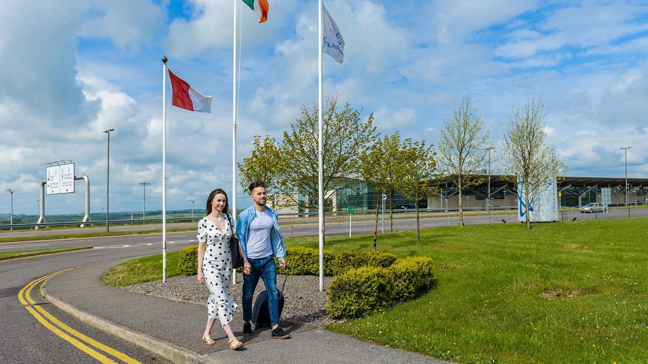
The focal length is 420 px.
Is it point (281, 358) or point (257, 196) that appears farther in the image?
point (257, 196)

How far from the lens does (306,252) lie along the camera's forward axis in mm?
10758

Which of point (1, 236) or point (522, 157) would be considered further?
point (1, 236)

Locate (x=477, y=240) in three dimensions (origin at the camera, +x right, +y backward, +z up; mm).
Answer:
(6409, -17344, -2427)

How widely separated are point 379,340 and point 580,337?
249cm

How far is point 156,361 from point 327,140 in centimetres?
1142

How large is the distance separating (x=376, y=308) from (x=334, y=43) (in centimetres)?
579

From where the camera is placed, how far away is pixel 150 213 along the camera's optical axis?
250 feet

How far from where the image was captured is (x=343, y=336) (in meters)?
5.48

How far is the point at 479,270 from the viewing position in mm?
9758

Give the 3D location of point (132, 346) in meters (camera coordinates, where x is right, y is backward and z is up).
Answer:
(-2.67, -5.79, -2.30)

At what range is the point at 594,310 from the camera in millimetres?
6234

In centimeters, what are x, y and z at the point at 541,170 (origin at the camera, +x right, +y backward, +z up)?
(1413, -2703, 73)

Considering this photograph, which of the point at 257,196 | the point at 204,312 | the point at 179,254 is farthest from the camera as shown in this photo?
the point at 179,254

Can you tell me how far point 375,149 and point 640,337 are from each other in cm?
1148

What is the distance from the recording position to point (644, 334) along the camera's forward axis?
514 cm

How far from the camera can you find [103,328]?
6.71 metres

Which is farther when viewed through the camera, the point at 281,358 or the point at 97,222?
the point at 97,222

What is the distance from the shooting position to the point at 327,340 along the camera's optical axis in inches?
210

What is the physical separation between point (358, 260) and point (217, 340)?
454 cm

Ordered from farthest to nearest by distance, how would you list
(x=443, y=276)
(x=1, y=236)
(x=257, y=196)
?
(x=1, y=236) → (x=443, y=276) → (x=257, y=196)

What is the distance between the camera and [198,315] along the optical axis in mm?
6898

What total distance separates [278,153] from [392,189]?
16.4 ft
